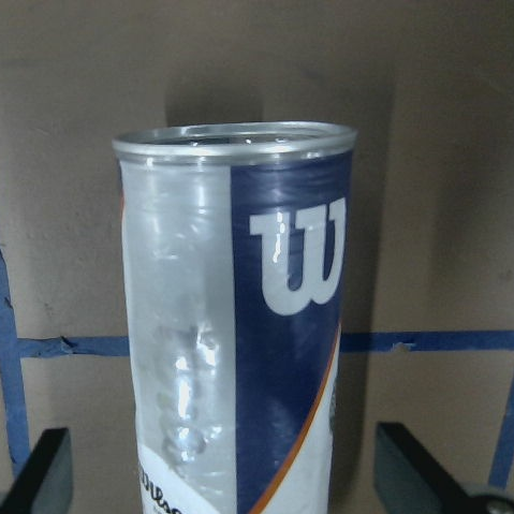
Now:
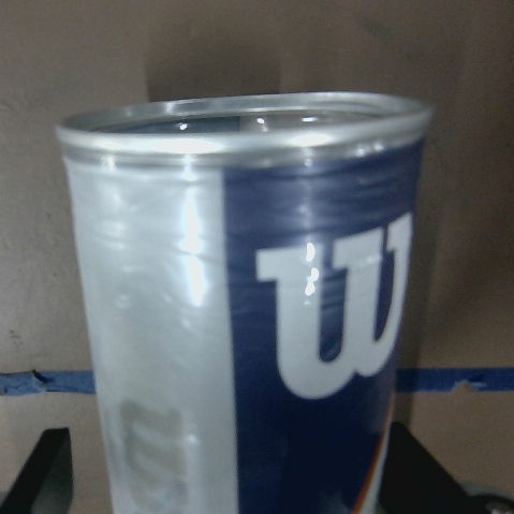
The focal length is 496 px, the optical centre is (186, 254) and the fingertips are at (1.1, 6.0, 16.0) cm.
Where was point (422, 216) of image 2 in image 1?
[357, 207]
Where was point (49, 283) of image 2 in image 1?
[76, 266]
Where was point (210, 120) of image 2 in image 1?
[211, 140]
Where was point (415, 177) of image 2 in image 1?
[347, 176]
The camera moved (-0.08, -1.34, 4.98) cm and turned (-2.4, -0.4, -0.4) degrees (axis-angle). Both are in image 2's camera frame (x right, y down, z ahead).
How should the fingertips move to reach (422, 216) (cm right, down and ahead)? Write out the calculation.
In image 1: (357, 207)
Lens distortion: small
Corrected for the turn = (357, 207) rotated by (2.4, 0.4, 0.4) degrees = (362, 187)
Parallax in x = 362 - 422 = -60 px
Pixels from centre = 362 - 186 = 176 px
Depth = (focal length * move right - pixels from centre * move ahead) / parallax = (496 * (-0.08) - 176 * 4.98) / (-60) = (-39.68 - 876.48) / (-60) = -916.16 / (-60) = 15.3 cm
Right of the camera = (x - centre x) * depth / focal length = (422 - 186) * 15.3 / 496 = 7.3 cm
Down from the camera = (y - centre y) * depth / focal length = (216 - 254) * 15.3 / 496 = -1.2 cm
From the fingertips = (right, down, depth) - fingertips = (7.3, -1.2, 15.3) - (1.1, 6.0, 16.0) = (6.2, -7.2, -0.7) cm
Between the fingers? no
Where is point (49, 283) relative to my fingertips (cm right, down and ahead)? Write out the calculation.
In image 1: (76, 266)
Lens distortion: small
Corrected for the turn = (76, 266) rotated by (2.4, 0.4, 0.4) degrees = (80, 244)
Parallax in y = 244 - 283 = -39 px
Pixels from centre = 244 - 254 = -10 px
Depth = (focal length * move down - pixels from centre * move ahead) / parallax = (496 * (-1.34) - (-10) * 4.98) / (-39) = (-664.64 - (-49.8)) / (-39) = -614.84 / (-39) = 15.8 cm
Right of the camera = (x - centre x) * depth / focal length = (49 - 186) * 15.8 / 496 = -4.4 cm
Down from the camera = (y - centre y) * depth / focal length = (283 - 254) * 15.8 / 496 = 0.9 cm
From the fingertips = (right, down, depth) - fingertips = (-4.4, 0.9, 15.8) - (1.1, 6.0, 16.0) = (-5.5, -5.1, -0.2) cm
Between the fingers? no
